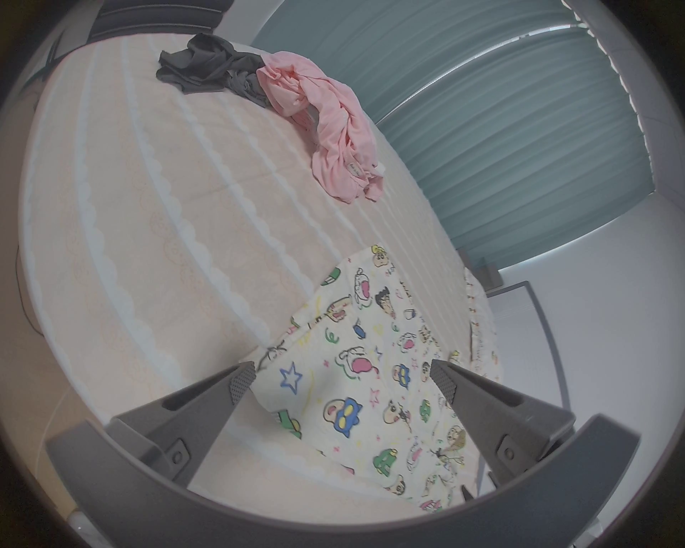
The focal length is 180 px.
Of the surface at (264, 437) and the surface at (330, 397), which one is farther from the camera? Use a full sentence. Between the surface at (330, 397) and the surface at (264, 437), the greater distance from the camera belongs to the surface at (330, 397).
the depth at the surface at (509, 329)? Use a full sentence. The distance between the lens and the surface at (509, 329) is 92.7 cm.
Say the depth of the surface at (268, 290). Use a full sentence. In this image, the depth of the surface at (268, 290) is roughly 17.9 cm.
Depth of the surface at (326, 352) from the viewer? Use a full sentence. The camera is separated from the surface at (326, 352) by 18.4 cm.
